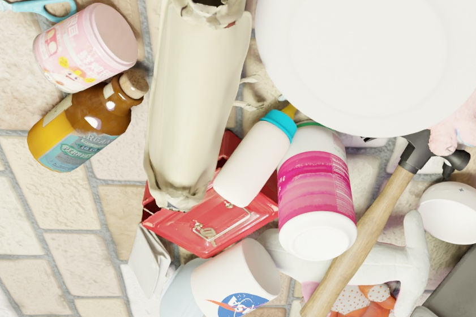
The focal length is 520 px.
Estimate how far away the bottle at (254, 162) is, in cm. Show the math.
Endpoints: (294, 106), (226, 201)
Physical size ≈ 13.6 cm
Apparent size = sqrt((294 - 226)^2 + (201 - 106)^2) = 117 px
Depth = focal length * physical size / apparent size = 520 * 13.6 / 117 = 60.4 cm
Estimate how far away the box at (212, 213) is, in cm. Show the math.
Endpoints: (172, 243), (275, 172)
Physical size ≈ 16.8 cm
Apparent size = sqrt((275 - 172)^2 + (243 - 172)^2) = 125 px
Depth = focal length * physical size / apparent size = 520 * 16.8 / 125 = 69.9 cm
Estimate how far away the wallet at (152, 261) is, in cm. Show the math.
Endpoints: (140, 224), (149, 298)
Physical size ≈ 11.6 cm
Apparent size = sqrt((149 - 140)^2 + (298 - 224)^2) = 75 px
Depth = focal length * physical size / apparent size = 520 * 11.6 / 75 = 80.4 cm
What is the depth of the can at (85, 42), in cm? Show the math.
Endpoints: (42, 73), (130, 25)
Physical size ≈ 9.9 cm
Apparent size = sqrt((130 - 42)^2 + (73 - 25)^2) = 100 px
Depth = focal length * physical size / apparent size = 520 * 9.9 / 100 = 51.5 cm
